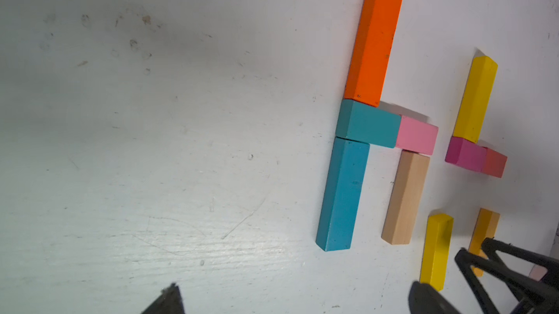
The in-plane displacement between the gripper axis and the short teal block at <366, 124> amounts to 0.05 metres to the right and 0.01 metres up.
The in-plane displacement between the gripper axis and the orange block at <379, 16> amounts to 0.06 metres to the right and 0.08 metres up.
Horizontally, the plain wood block at <413, 163> is offset from the gripper to the right.
Straight-line range from the fingertips to the pink block at <418, 133>: 0.21 metres.
